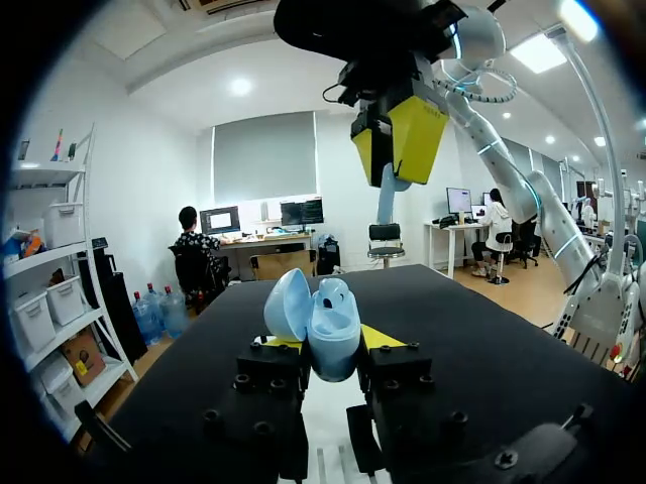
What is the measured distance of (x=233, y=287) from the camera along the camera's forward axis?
0.628 m

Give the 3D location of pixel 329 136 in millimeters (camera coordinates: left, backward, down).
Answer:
(50, -2701, -1535)

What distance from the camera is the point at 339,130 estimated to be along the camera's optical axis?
2.700m

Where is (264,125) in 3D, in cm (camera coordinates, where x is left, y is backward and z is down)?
(98.3, -260.4, -174.3)

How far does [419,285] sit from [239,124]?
3.237 m

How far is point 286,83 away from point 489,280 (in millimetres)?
3258

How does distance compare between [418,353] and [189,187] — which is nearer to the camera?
[418,353]

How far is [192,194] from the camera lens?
2537mm

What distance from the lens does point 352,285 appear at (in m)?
0.586

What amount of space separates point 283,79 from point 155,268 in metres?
2.530

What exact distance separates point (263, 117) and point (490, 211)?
327.7 cm

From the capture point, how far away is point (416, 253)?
9.112 feet

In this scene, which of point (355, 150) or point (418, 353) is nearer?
point (418, 353)

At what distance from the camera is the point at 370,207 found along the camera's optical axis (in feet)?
9.255

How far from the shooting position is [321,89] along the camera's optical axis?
208.2 cm

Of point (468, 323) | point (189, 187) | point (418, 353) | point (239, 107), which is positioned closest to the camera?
point (418, 353)

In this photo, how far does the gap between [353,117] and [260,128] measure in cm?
135.6

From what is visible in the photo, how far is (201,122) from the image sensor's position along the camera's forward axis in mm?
2267

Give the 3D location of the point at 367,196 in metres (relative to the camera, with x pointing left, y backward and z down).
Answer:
(-0.471, -2.806, -0.679)

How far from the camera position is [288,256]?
1.481 m

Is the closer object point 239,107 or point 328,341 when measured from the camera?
point 328,341

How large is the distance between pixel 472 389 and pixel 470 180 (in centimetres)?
345.9

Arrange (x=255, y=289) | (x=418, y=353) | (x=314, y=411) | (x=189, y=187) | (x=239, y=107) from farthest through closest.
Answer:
1. (x=189, y=187)
2. (x=239, y=107)
3. (x=255, y=289)
4. (x=314, y=411)
5. (x=418, y=353)
